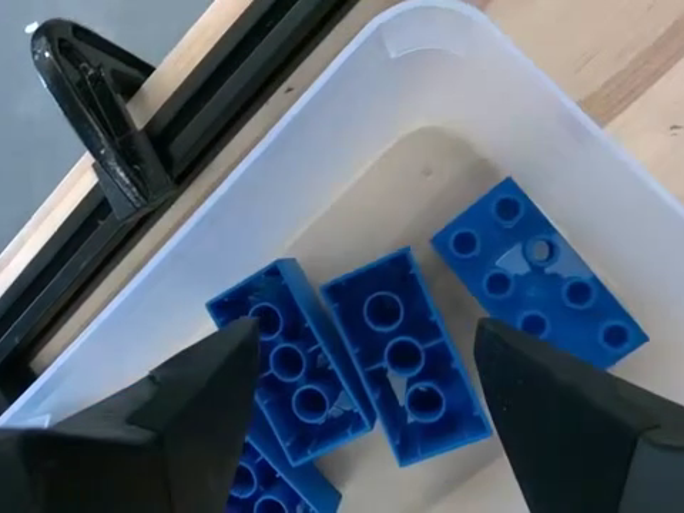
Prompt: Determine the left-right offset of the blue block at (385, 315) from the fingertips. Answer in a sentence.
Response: Seen from the wrist camera, the blue block at (385, 315) is offset from the fingertips by 7 mm to the right.

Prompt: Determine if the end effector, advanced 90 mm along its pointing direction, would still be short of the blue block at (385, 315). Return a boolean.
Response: false

